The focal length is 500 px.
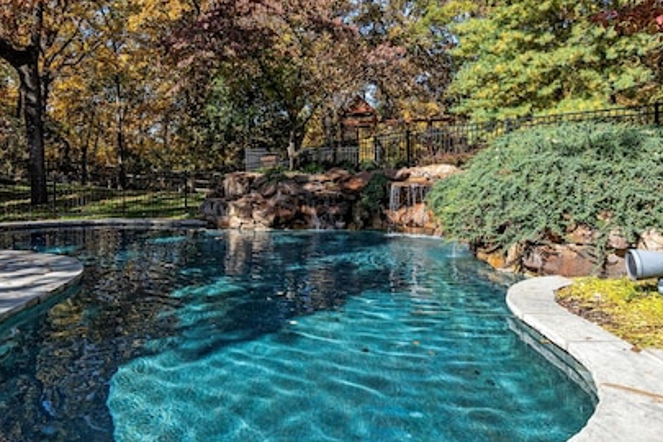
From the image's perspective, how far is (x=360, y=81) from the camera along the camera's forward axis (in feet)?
57.8

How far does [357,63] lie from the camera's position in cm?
1679

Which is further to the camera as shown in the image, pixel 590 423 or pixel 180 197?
pixel 180 197

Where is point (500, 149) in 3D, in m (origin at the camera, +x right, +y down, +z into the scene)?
(2.83, -1.24, 8.86)

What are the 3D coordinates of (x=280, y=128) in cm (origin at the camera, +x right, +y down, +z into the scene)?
(-227, -408, 2166)

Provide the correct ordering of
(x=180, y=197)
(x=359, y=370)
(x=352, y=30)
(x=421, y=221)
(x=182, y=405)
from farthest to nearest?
(x=180, y=197) → (x=352, y=30) → (x=421, y=221) → (x=359, y=370) → (x=182, y=405)

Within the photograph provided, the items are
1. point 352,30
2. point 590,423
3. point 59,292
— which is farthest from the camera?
point 352,30

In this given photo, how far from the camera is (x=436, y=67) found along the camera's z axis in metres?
24.4

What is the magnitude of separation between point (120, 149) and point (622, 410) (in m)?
23.0

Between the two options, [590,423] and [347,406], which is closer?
[590,423]

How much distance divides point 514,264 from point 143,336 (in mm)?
5252

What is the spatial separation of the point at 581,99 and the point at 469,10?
23.4 feet

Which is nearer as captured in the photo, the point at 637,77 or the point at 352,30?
the point at 637,77

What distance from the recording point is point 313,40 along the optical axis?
16922mm

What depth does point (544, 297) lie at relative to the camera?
5.41 m

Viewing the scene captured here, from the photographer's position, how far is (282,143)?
71.8ft

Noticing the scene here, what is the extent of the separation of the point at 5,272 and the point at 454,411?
5870 millimetres

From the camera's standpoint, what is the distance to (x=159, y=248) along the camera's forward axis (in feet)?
33.6

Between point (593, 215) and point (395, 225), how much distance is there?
6.78 metres

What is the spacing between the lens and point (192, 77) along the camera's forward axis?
58.8 ft

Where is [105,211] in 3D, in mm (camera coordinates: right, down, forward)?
(-7725, -312, 16475)

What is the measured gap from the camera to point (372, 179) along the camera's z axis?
13859mm

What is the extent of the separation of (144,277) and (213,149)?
1572cm
